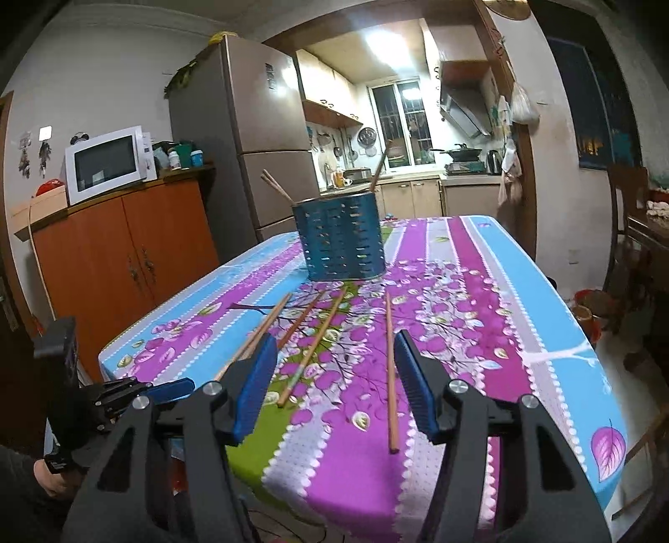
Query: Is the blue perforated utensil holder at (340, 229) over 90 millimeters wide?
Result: Yes
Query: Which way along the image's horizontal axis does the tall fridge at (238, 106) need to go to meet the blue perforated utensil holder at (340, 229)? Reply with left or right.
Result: Right
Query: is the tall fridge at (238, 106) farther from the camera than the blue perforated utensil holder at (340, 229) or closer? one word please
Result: Farther
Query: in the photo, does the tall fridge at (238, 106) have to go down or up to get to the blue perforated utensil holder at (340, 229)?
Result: Down
